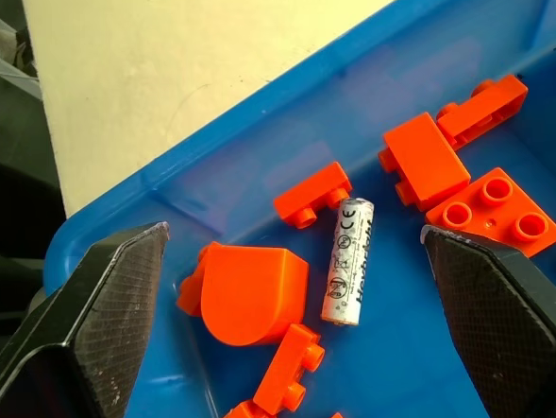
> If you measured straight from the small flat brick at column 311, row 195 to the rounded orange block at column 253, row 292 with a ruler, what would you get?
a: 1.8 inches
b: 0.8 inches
a
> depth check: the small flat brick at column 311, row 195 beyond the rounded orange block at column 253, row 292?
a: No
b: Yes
b
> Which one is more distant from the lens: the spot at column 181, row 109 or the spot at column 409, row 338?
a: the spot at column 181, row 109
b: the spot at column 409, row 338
a
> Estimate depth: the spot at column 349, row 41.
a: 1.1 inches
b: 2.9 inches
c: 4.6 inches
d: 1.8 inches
c
